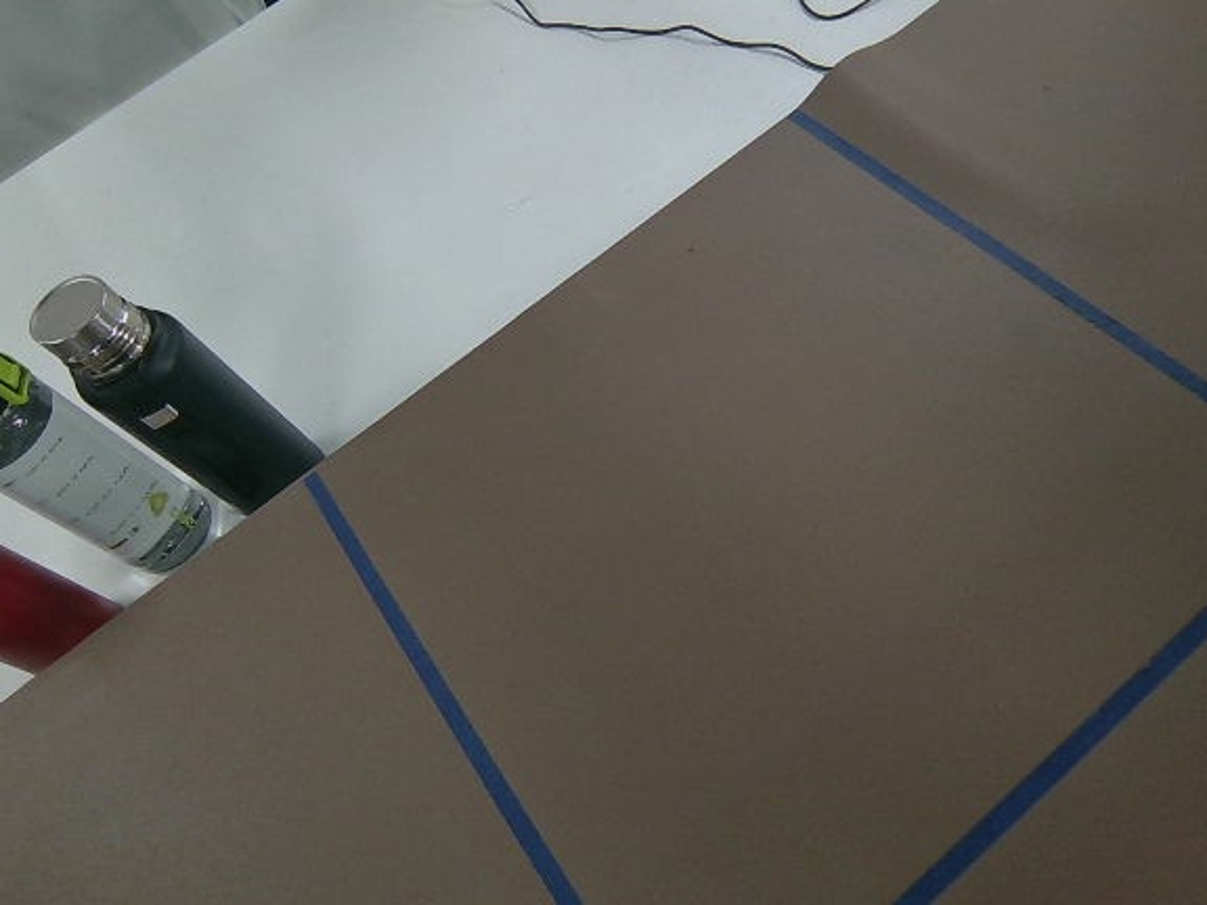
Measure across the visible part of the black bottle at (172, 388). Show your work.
Real size ≈ 6.6 cm
Opposite edges: (132, 434), (208, 350)
Size in the image = √((208 − 132)² + (434 − 350)²) = 113 px
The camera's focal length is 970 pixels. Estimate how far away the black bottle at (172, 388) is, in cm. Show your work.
Distance = focal length × real size / size in the image = 970 × 6.6 / 113 = 56.7 cm
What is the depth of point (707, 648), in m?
0.491
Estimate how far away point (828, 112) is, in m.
0.665
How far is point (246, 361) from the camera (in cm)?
81.8
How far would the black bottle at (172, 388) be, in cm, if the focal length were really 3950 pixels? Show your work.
Distance = focal length × real size / size in the image = 3950 × 6.6 / 113 = 230.7 cm
